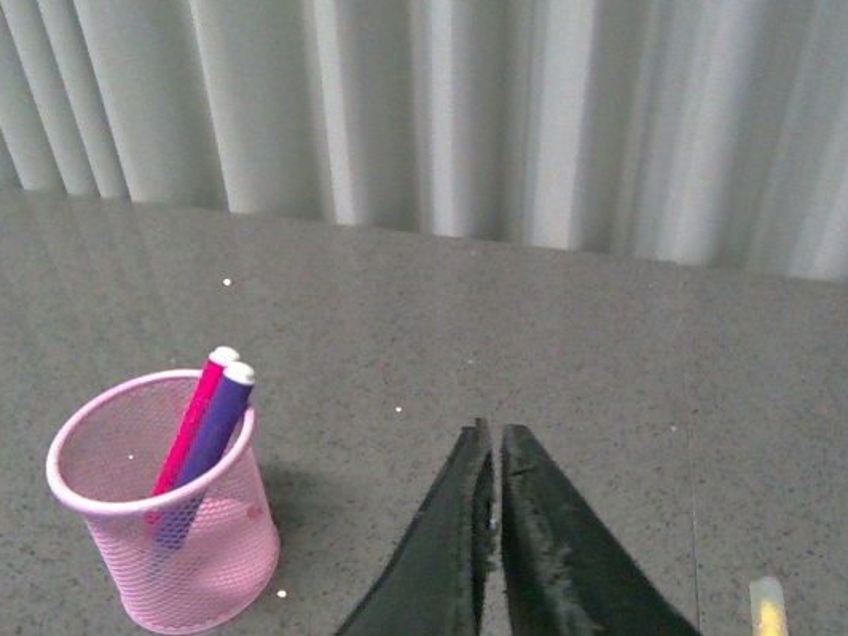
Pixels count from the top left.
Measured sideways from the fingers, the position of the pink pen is 11.2 cm left.
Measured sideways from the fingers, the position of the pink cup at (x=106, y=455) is 17.0 cm left.
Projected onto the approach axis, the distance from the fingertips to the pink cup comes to 14.7 cm.
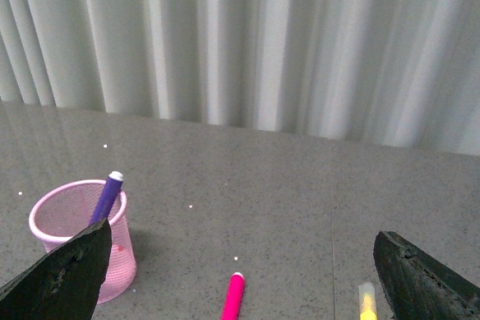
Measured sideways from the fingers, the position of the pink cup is 17.1 cm left.
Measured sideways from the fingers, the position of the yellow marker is 14.3 cm right.
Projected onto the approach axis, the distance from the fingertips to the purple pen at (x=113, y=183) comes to 17.8 cm.
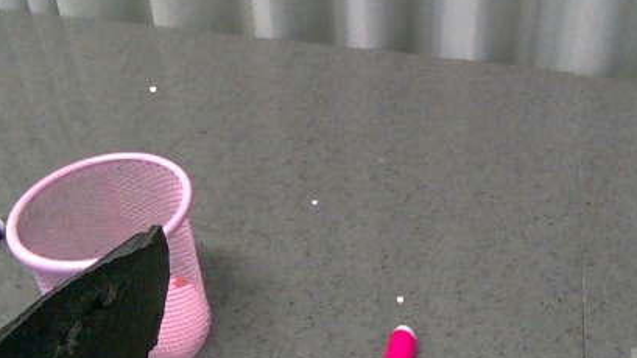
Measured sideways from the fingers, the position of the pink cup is 15.9 cm left.
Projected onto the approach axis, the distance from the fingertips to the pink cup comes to 20.6 cm.
